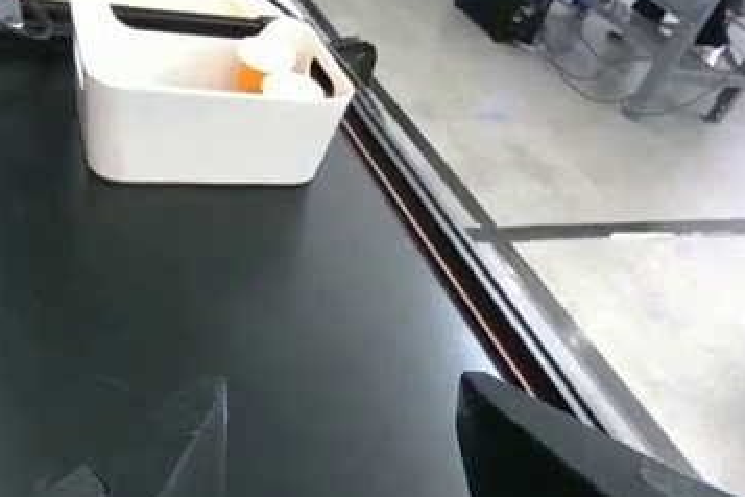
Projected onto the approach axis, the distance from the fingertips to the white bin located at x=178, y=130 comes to 38 cm.
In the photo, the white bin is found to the left of the gripper.
